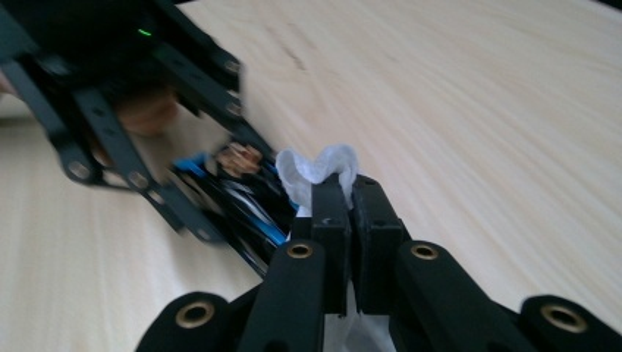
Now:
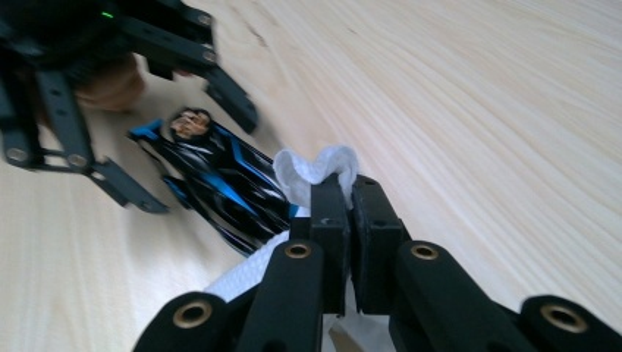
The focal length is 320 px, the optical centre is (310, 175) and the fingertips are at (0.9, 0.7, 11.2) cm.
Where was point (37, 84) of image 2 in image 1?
[76, 103]
